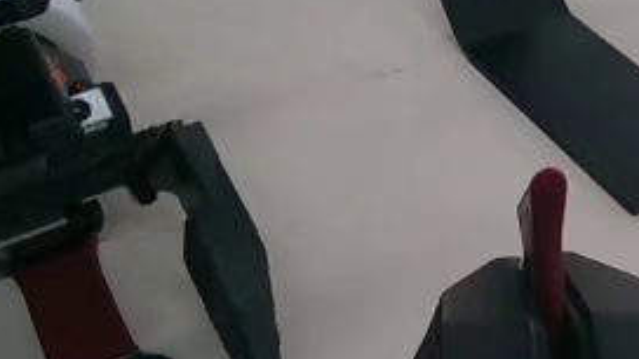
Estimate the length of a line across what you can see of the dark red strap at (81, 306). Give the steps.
Real size ~ 1.9 cm
Endpoints: (34, 324), (111, 295)
Size in the image = sqrt((111 - 34)**2 + (324 - 295)**2) = 82 px
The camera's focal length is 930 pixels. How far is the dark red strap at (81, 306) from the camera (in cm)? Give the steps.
Depth = focal length * real size / size in the image = 930 * 1.9 / 82 = 21.5 cm
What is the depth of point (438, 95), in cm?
30.9
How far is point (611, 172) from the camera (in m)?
0.29
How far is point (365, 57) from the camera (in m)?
0.32
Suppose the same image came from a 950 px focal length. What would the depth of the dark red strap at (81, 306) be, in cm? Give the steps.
Depth = focal length * real size / size in the image = 950 * 1.9 / 82 = 22.0 cm
